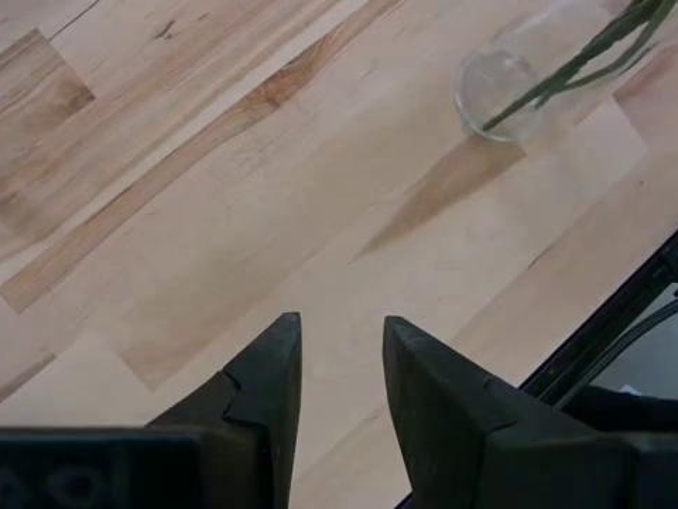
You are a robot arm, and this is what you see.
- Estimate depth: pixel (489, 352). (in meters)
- About 0.275 m
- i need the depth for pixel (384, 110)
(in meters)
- About 0.260 m
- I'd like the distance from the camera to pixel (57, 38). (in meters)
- About 0.218 m
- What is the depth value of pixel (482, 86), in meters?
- About 0.274 m
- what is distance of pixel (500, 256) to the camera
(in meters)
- About 0.277 m
